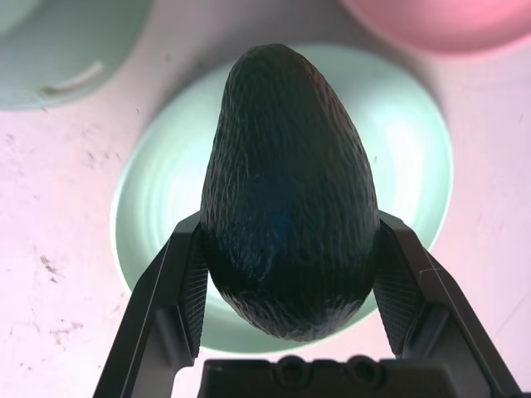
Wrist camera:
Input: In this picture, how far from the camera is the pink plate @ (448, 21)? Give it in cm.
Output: 15 centimetres, roughly.
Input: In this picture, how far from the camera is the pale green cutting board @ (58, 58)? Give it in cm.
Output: 13 centimetres, roughly.
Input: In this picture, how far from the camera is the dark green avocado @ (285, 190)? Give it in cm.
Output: 8 centimetres, roughly.
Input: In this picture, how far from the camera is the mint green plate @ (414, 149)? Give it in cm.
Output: 18 centimetres, roughly.
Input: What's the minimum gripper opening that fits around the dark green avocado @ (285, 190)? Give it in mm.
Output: That'd be about 51 millimetres.
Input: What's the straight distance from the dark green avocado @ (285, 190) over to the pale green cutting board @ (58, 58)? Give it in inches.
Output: The distance is about 5 inches.
